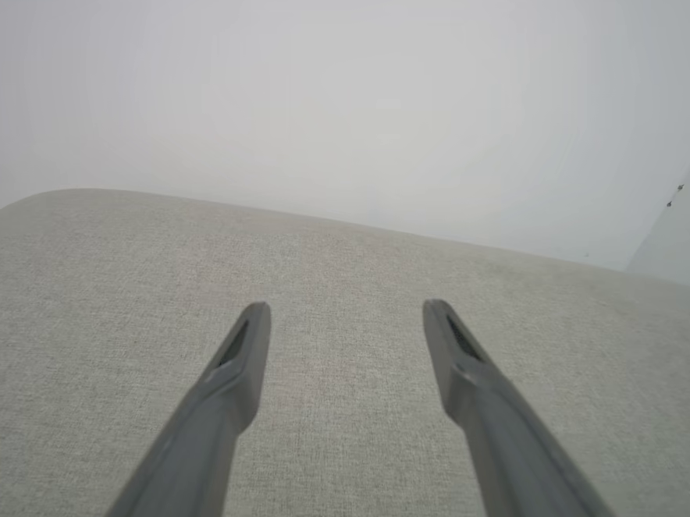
The surface at (655, 72) has a depth from the camera of 24.0 inches.
The photo places the surface at (576, 348) at a depth of 13.5 inches.
Measured from the camera, the surface at (421, 90) is 23.6 inches away.
Depth-wise, of the surface at (79, 129) and the surface at (356, 515), the nearer is the surface at (356, 515).
Of the pair the surface at (65, 455) and the surface at (372, 38), the one farther out is the surface at (372, 38).
The segment joining the surface at (79, 129) and the surface at (421, 90) has a length of 21.3 inches.
The surface at (356, 515) lies at a distance from the surface at (576, 348) of about 10.0 inches.
